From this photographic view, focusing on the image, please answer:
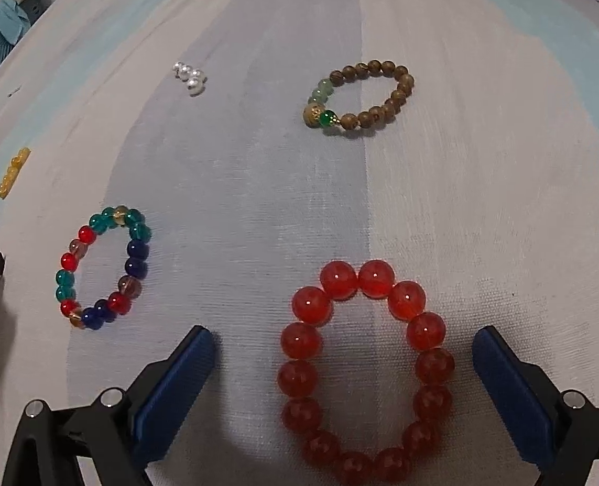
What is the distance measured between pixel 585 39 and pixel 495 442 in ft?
1.16

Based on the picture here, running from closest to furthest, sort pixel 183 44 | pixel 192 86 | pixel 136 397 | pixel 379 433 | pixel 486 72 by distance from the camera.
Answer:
pixel 136 397 < pixel 379 433 < pixel 486 72 < pixel 192 86 < pixel 183 44

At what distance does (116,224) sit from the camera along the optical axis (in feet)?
0.50

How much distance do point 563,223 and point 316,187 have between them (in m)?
0.11

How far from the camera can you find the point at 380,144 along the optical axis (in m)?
0.14

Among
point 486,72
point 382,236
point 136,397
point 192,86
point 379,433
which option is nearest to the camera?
point 136,397

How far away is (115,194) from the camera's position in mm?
162

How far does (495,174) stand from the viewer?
0.12 metres

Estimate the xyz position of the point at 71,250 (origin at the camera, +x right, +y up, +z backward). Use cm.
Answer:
(-12.7, -0.4, -14.6)

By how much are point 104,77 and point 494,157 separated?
13.47 inches

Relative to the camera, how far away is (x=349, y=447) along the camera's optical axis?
94 mm

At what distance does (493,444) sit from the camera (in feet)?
0.27

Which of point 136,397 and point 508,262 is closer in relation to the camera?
point 136,397

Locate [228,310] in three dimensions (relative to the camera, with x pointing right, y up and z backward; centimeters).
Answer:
(-2.8, -2.6, -12.3)

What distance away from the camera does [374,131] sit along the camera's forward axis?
0.483ft

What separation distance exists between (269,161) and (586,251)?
0.15 meters

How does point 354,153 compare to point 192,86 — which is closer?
point 354,153

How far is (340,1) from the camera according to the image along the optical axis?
0.771 feet

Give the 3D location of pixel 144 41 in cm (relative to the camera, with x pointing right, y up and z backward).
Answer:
(-18.0, 21.8, -27.7)

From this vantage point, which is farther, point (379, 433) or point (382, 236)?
point (382, 236)

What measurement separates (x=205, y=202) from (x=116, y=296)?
0.06 meters

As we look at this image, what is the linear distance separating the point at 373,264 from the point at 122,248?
12.1cm

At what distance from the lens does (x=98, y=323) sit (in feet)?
0.42
